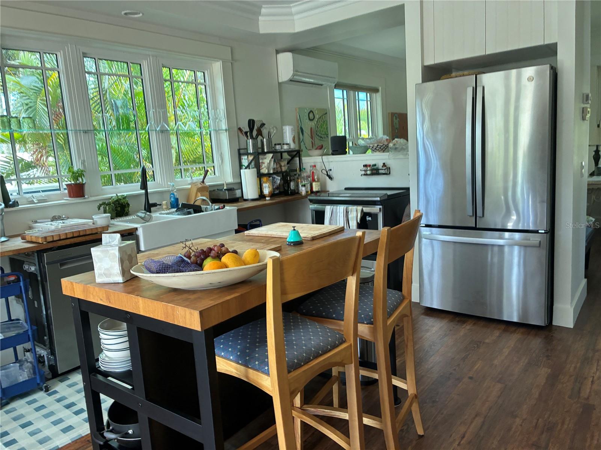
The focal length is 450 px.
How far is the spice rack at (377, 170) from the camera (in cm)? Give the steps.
Edges: (360, 169), (390, 168)
Real size ≈ 30.2 cm
Size in the image = sqrt((390 - 360)^2 + (169 - 168)^2) = 30 px
Distance from the camera = focal length * real size / size in the image = 450 * 30.2 / 30 = 453.0 cm
